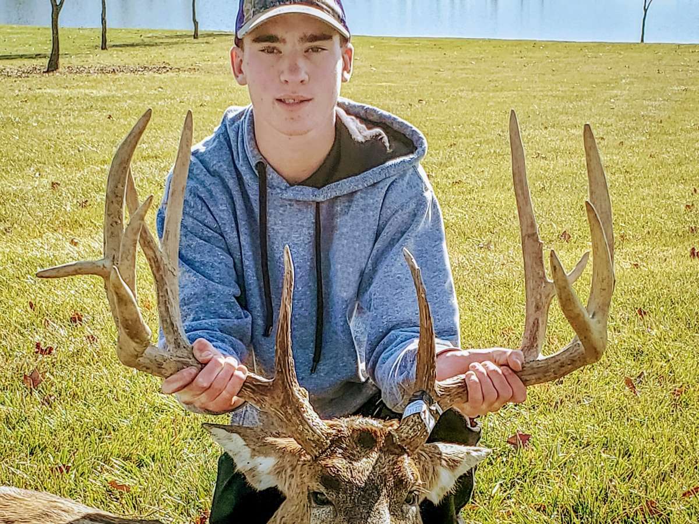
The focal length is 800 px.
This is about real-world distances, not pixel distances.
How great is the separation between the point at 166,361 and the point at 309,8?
1.41m

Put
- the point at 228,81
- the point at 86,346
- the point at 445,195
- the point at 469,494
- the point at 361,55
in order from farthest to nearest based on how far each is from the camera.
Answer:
1. the point at 361,55
2. the point at 228,81
3. the point at 445,195
4. the point at 86,346
5. the point at 469,494

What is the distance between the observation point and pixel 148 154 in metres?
12.2

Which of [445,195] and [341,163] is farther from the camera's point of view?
[445,195]

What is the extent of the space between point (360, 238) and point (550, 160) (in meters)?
9.83

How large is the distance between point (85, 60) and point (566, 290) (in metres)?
30.8

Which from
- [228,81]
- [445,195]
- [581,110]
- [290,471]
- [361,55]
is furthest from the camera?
[361,55]

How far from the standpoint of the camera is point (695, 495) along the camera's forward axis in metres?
4.02

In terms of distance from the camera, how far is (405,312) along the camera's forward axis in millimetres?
3254

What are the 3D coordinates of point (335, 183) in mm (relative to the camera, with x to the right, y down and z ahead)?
(-58, -330, 3367)

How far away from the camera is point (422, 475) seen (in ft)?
8.56

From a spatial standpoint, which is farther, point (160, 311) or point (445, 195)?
point (445, 195)

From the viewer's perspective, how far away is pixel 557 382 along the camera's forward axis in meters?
5.19

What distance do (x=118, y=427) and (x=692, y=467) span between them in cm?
316

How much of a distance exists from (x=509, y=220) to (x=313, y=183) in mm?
5867

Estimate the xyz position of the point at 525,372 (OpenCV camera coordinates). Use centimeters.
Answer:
(62, 39, 282)

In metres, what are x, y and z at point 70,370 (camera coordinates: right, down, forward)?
(-1.79, 0.69, 5.14)

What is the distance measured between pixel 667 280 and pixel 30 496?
5.59 m

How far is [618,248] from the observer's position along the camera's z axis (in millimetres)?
8008

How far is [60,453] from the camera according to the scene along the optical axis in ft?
14.0

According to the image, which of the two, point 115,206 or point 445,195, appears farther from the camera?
point 445,195

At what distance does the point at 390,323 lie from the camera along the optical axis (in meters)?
3.27

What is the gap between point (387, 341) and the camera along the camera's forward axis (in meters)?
3.23
